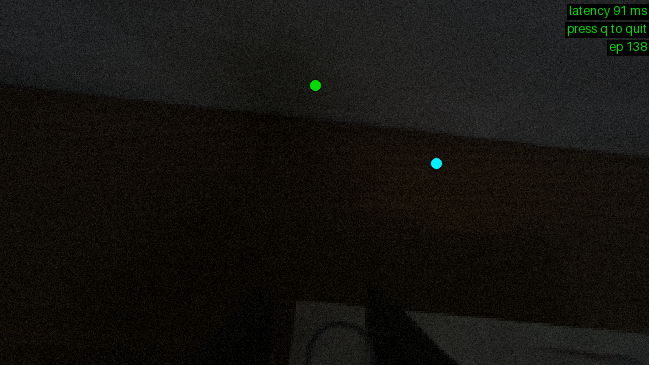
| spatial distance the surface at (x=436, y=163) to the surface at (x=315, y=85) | 10.8 centimeters |
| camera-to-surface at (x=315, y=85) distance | 22.7 centimeters |
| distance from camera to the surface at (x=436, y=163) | 24.9 centimeters |
